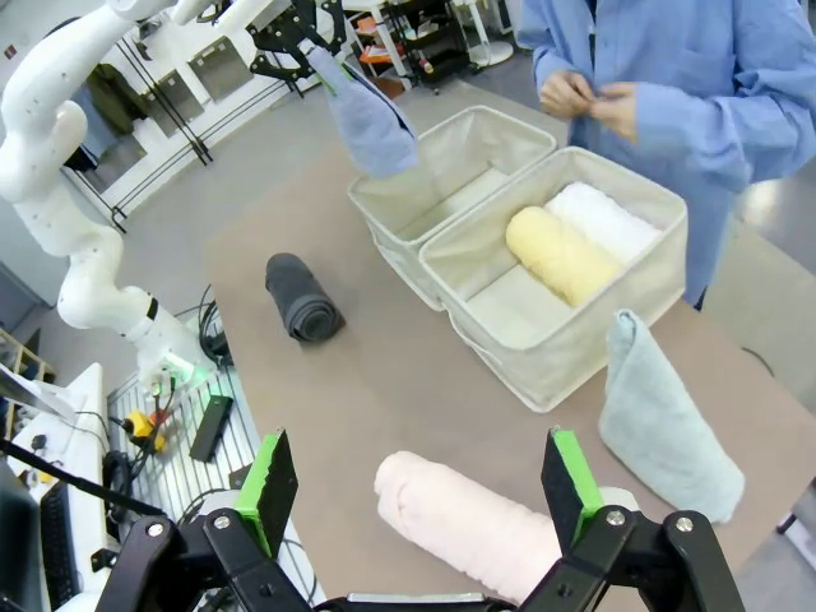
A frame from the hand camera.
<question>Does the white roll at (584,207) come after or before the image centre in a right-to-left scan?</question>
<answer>Before</answer>
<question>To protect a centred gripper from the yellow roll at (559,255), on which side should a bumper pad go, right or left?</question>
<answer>Right</answer>
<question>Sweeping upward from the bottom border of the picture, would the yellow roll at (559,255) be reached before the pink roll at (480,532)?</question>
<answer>No</answer>
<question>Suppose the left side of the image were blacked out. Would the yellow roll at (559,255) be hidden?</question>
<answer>No</answer>
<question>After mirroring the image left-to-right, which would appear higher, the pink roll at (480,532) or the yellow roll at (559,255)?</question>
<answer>The yellow roll</answer>
